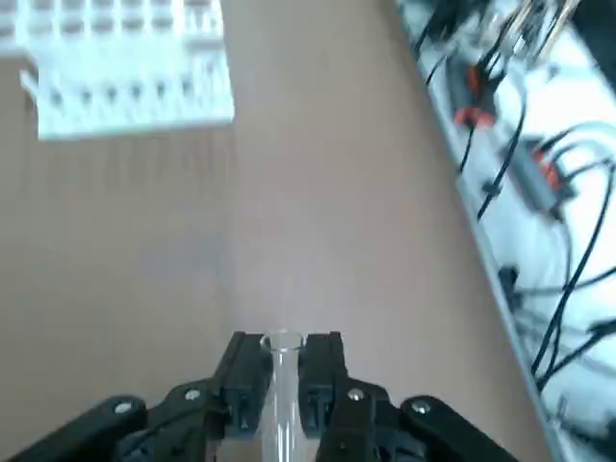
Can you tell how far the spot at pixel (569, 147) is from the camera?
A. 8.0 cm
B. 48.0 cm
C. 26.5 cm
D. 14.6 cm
B. 48.0 cm

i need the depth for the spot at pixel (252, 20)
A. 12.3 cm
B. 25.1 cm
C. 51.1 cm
C. 51.1 cm

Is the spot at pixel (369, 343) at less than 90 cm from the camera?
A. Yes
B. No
A. Yes

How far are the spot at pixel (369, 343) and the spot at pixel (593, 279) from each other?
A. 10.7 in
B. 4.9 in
A. 10.7 in

